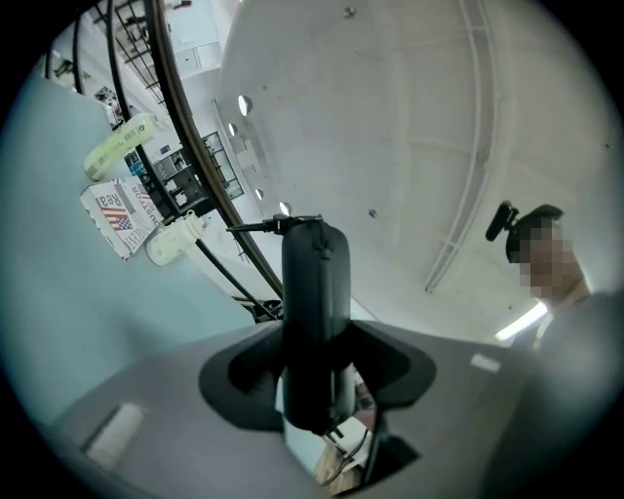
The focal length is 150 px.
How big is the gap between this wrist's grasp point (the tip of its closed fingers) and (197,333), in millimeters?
434

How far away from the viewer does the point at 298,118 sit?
10.008 ft

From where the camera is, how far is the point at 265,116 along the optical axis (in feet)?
11.860

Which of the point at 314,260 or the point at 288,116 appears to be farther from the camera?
the point at 288,116

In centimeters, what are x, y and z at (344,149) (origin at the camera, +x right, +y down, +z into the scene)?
(59.7, -221.1, 286.8)

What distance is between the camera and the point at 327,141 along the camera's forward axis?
3.036 m

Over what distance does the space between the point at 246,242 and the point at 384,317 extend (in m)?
3.220

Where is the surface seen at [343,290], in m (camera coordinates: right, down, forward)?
(0.020, 0.031, 0.108)

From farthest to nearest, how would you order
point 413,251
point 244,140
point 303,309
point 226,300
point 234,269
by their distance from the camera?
point 244,140 → point 413,251 → point 234,269 → point 226,300 → point 303,309

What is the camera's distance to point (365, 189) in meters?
3.117

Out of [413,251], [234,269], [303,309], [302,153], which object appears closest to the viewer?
[303,309]

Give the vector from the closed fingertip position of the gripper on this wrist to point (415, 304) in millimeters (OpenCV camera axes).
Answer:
(2211, 1200, 2749)

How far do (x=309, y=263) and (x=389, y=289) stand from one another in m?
3.688

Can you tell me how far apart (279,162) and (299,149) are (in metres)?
1.267

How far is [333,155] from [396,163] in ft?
5.087

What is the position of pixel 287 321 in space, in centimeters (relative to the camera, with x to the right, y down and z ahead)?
(-2.3, 5.4, 10.2)

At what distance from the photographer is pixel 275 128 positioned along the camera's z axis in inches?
147.81

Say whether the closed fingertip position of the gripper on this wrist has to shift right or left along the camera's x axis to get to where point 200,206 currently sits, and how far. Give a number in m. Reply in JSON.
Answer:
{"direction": "left", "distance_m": 0.538}

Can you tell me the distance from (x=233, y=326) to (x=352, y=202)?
3655 millimetres

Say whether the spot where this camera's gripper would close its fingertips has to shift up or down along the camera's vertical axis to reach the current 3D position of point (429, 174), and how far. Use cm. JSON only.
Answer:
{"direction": "up", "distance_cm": 126.4}

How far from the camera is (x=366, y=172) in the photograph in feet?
9.302

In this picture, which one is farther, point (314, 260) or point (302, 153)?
point (302, 153)

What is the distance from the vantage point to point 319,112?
262.1cm

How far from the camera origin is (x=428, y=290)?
113.49 inches

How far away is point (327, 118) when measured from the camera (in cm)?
261.2

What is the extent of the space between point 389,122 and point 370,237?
269.4cm

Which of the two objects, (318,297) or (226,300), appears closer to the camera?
(318,297)
